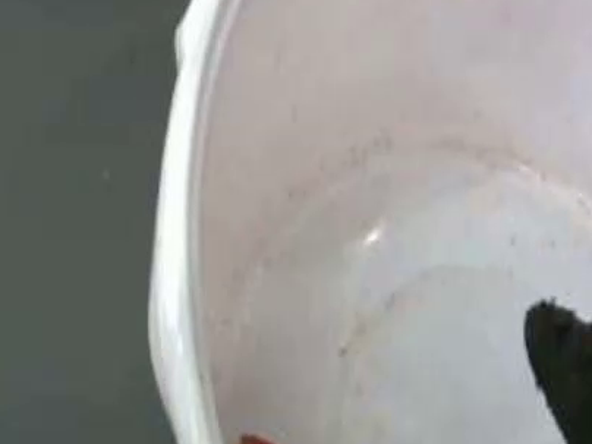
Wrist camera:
Distance of the spot at (286,308) from camera < 31 cm?
Answer: Yes.
For my depth test, please say which of the spot at (399,50) and the spot at (0,435) is the farther object.
Answer: spot at (399,50)
The spot at (197,100) — depth, in centimetres?
Answer: 11.9
Report the depth value at the spot at (402,145). Use centimetres.
Answer: 24.7
depth from camera for the spot at (321,178)
Use centimetres.
Answer: 23.4
Has the spot at (252,349) got more than 40 cm of space between it and the camera?
Answer: No.
